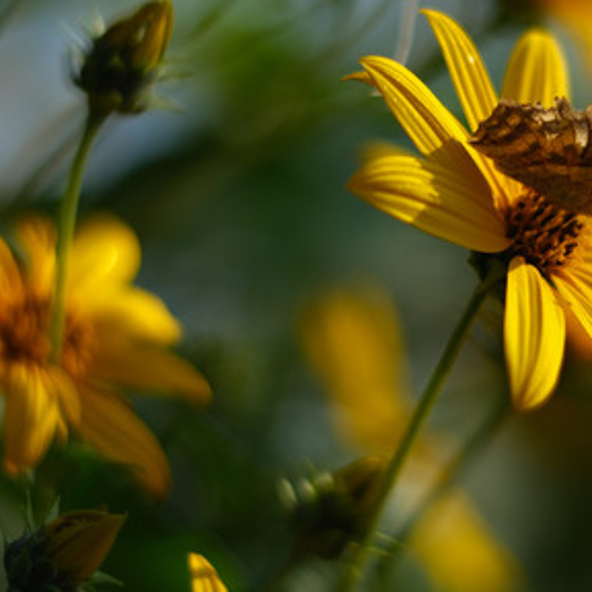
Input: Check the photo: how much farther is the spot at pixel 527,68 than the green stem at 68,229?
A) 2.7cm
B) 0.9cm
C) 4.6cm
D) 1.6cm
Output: C)
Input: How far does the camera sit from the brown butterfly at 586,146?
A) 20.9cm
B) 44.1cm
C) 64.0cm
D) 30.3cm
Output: D)
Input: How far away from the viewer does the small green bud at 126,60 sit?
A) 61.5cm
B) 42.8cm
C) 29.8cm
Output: C)
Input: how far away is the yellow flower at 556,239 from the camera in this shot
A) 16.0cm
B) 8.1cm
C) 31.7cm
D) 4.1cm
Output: C)
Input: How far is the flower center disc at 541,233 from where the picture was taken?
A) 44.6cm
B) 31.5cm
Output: B)
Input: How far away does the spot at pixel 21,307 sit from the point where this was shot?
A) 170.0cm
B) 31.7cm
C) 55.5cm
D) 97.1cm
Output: B)
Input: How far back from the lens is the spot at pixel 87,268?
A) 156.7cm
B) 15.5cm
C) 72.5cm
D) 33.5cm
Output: D)
